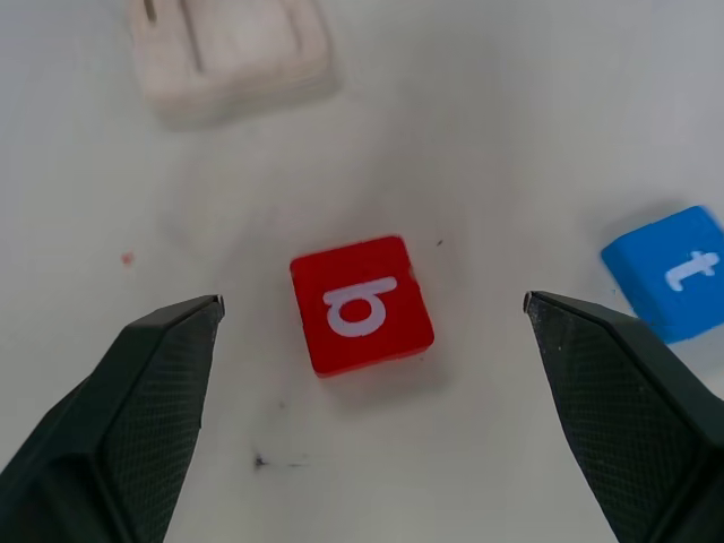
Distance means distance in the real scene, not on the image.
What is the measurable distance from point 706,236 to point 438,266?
8.2cm

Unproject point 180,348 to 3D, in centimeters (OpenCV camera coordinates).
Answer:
(-3.1, 1.4, 7.9)

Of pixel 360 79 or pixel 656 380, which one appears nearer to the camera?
pixel 656 380

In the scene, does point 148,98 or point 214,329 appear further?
point 148,98

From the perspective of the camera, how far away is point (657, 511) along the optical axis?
62 mm

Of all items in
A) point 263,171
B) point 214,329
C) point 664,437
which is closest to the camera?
point 664,437

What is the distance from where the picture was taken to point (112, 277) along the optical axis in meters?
0.14

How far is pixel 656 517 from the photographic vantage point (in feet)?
0.21

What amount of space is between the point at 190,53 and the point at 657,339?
0.16 m

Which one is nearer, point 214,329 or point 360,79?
point 214,329

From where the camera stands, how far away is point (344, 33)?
170mm

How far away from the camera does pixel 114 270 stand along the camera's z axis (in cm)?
13.8

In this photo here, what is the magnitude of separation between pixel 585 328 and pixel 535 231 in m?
0.07

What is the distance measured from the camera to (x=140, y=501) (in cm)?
6.4

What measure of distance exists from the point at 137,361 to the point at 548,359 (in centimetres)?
8.0

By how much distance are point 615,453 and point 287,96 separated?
0.473 ft

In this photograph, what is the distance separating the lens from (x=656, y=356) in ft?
0.22

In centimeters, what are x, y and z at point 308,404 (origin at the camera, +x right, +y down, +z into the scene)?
(-1.3, 3.7, 12.4)

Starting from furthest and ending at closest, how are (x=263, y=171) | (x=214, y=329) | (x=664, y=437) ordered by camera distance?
(x=263, y=171)
(x=214, y=329)
(x=664, y=437)

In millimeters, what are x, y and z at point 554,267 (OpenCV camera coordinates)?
(63, -1, 141)

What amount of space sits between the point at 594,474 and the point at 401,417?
0.05 metres

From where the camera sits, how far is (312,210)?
145 mm

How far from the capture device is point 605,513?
0.08m
